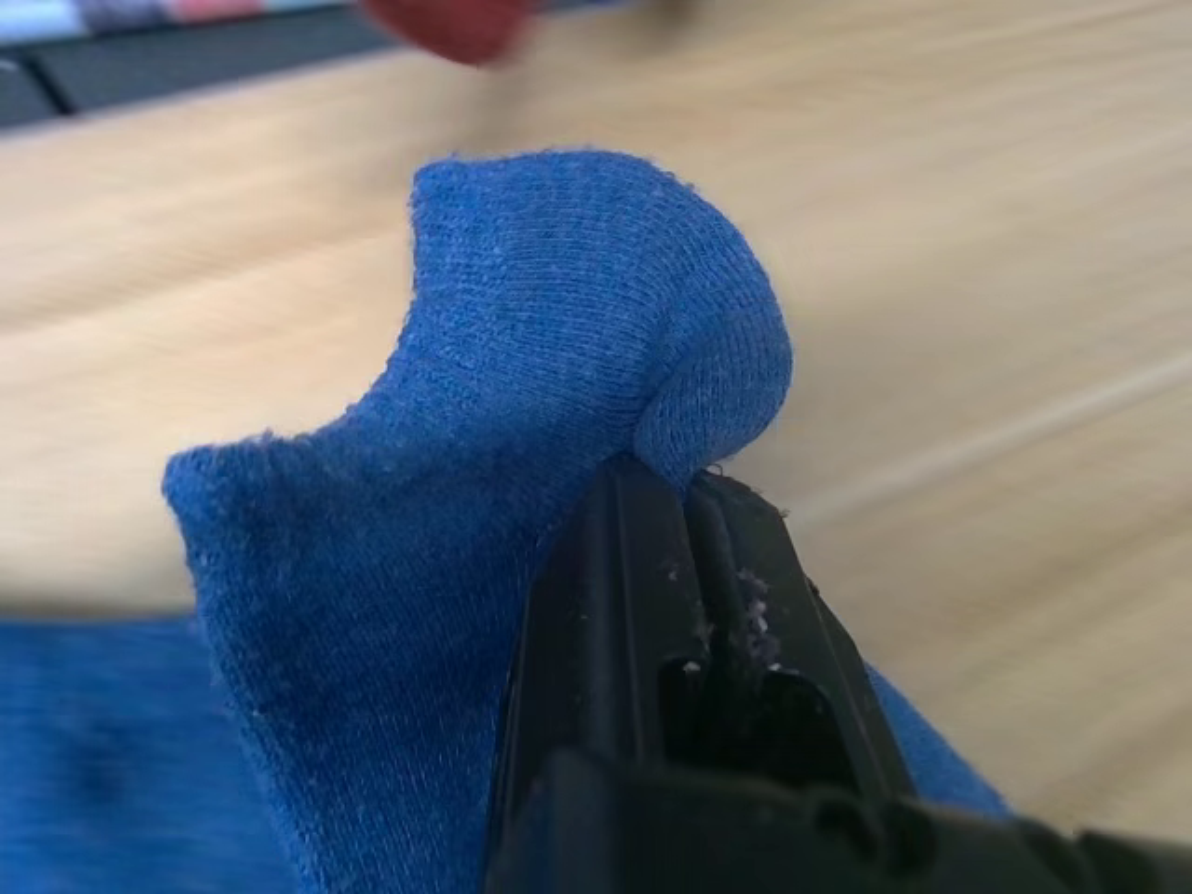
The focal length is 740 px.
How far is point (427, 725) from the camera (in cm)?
8.0
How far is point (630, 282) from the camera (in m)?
0.10
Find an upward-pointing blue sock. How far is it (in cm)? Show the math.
Position in the image: (593, 321)
Edge pixels: (260, 773), (646, 164)
Apparent size = √((646 - 260)² + (773 - 164)²) = 721 px
Physical size ≈ 8.7 cm
Distance from the camera = focal length · physical size / apparent size = 740 · 8.7 / 721 = 8.9 cm
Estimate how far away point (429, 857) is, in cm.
7.6
